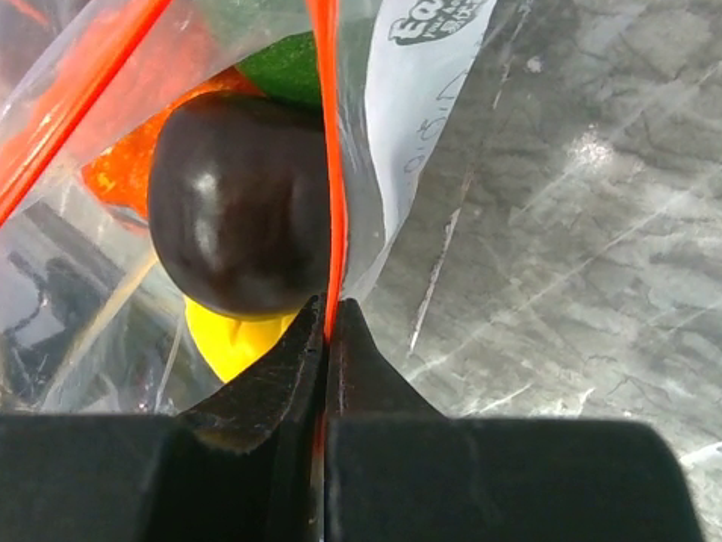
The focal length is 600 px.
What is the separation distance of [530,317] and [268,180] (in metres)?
0.134

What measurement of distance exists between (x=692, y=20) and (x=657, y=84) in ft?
0.065

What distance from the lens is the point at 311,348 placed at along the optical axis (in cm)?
10.7

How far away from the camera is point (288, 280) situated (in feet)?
0.545

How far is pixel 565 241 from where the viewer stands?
21.9 cm

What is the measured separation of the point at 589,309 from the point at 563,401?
0.151 ft

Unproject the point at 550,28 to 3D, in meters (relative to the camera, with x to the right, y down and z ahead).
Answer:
(0.063, -0.080, 0.192)

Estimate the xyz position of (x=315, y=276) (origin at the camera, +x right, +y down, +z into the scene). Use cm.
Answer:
(-1.3, 0.1, 17.1)

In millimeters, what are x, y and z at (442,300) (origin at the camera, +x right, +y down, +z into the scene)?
(36, 13, 267)

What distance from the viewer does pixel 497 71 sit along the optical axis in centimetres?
20.9

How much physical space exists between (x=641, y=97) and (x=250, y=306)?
0.447 feet

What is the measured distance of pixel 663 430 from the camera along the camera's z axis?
8.83 inches

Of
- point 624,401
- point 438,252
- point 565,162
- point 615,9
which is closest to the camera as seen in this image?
point 615,9

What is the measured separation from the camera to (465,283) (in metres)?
0.255

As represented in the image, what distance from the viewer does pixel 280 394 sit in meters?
0.087

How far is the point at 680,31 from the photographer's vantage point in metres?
0.170

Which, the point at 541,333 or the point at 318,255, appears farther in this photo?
the point at 541,333

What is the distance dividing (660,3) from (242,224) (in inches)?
5.40

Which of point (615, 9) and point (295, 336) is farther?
point (615, 9)

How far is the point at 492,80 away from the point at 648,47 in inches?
2.09

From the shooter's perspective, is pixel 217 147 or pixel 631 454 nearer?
pixel 631 454

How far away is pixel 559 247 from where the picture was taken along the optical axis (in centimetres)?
22.2

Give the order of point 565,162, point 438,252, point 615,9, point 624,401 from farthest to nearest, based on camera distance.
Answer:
point 438,252 > point 624,401 > point 565,162 > point 615,9
